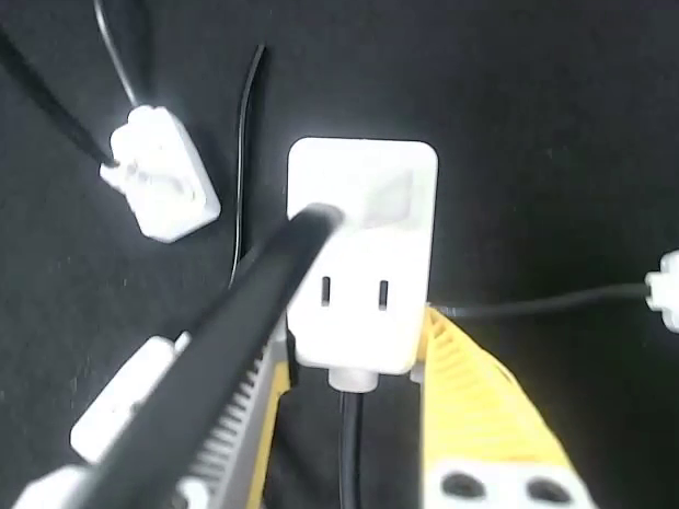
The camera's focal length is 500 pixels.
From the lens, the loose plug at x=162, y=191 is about 19.6 centimeters away.
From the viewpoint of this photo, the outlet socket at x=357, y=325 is 10.9 centimeters away.
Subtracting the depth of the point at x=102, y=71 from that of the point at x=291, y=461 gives -3.0 centimeters.
